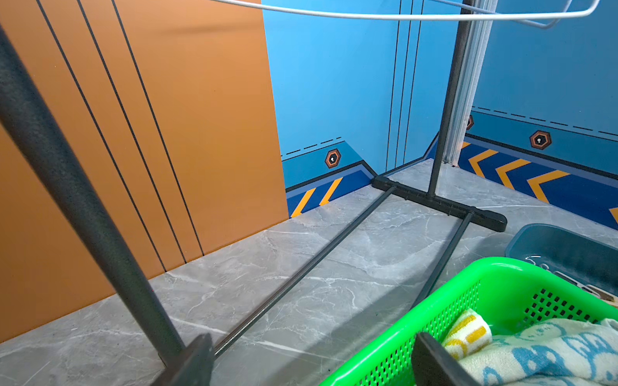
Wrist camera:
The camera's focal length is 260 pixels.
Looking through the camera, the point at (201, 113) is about 44.5 cm away.
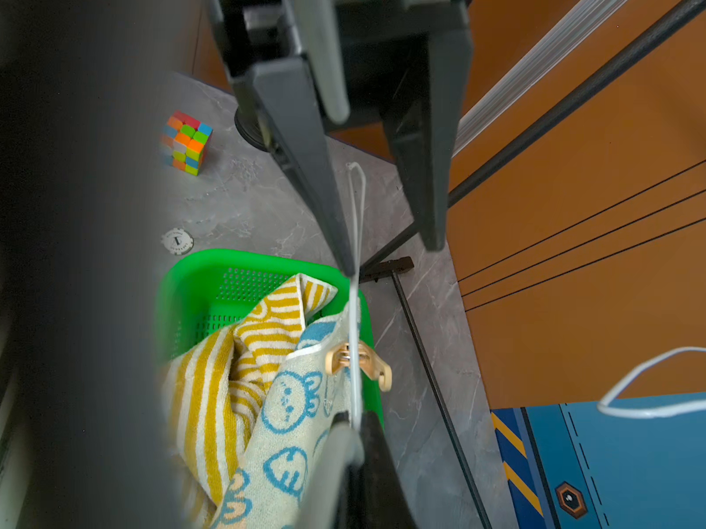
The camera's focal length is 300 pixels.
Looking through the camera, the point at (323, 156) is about 10.9 cm away.
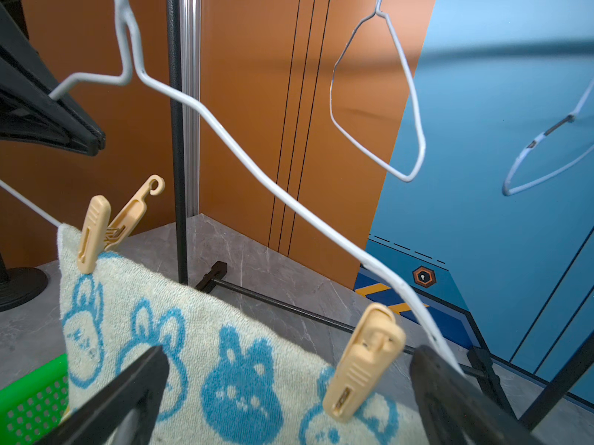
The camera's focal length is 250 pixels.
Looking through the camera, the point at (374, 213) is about 57.9 cm away.
